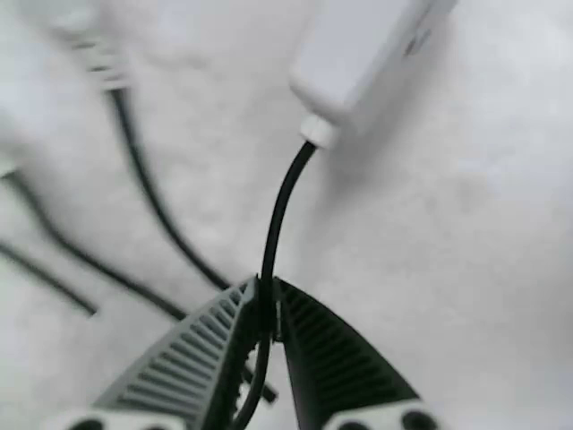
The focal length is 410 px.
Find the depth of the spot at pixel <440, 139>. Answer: 12.7 cm or so.
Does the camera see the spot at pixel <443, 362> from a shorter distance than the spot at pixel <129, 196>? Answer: No.
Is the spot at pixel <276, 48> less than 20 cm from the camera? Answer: Yes.
